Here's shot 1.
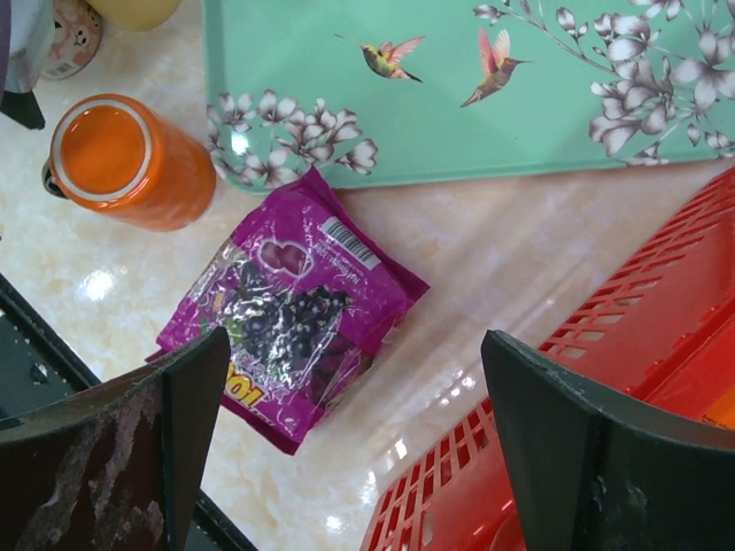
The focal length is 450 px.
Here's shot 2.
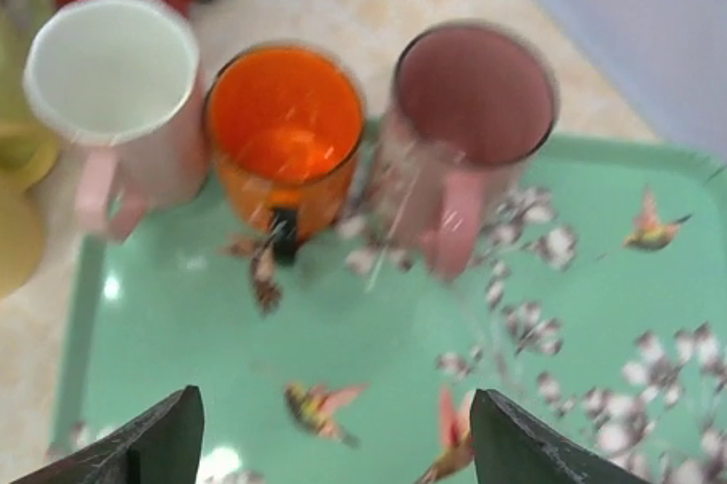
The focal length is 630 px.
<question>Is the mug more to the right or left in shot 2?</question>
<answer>left</answer>
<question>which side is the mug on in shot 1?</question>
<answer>left</answer>
